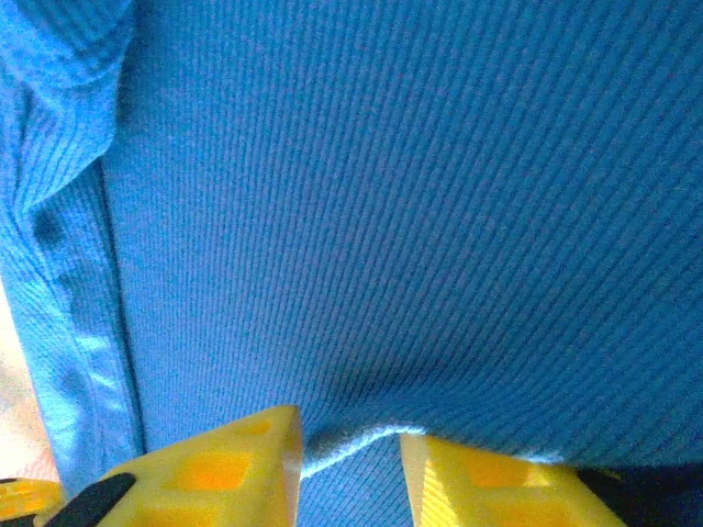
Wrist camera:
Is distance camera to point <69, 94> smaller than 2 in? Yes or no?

no

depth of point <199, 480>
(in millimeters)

About 72 mm.

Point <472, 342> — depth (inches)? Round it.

Roughly 3 in from the viewpoint.

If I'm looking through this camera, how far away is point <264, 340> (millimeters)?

106 mm or so.

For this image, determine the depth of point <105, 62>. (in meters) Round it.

Looks like 0.10 m.

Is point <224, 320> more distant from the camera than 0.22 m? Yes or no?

no

